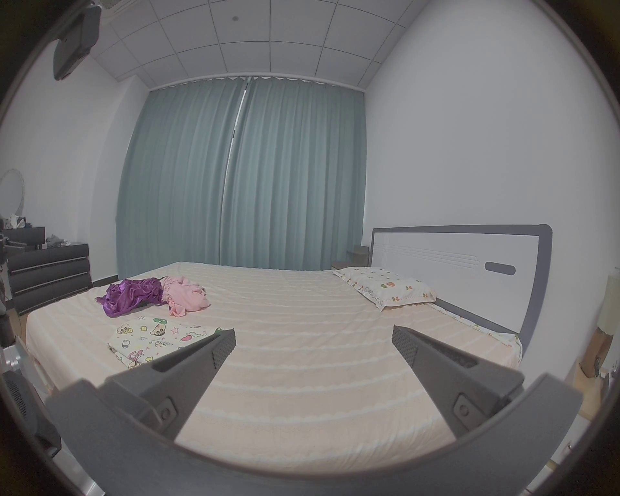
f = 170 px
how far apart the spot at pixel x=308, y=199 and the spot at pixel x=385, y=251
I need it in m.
Approximately 1.003 meters
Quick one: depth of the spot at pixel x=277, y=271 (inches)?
Approximately 57.6 inches
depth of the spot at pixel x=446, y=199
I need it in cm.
Approximately 81.1 centimeters
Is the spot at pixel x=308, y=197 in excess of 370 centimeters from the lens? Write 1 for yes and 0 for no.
0
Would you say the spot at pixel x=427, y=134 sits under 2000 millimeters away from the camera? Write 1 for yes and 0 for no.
1
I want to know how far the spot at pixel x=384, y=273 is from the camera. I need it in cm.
Approximately 119.9 centimeters
